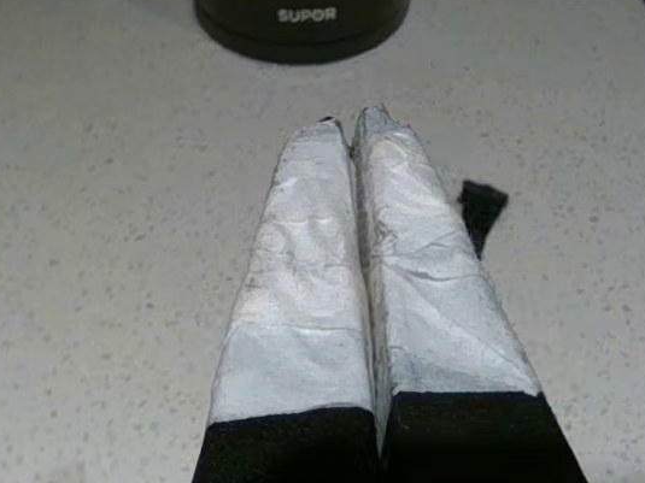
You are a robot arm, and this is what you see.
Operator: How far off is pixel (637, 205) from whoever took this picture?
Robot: 41.8 cm
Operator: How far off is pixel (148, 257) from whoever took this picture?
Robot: 39.3 cm
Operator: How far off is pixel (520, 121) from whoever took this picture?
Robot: 45.3 cm
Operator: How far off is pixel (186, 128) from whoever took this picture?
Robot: 44.9 cm
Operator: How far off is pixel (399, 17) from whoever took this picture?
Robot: 49.7 cm
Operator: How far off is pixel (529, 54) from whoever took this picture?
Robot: 48.7 cm
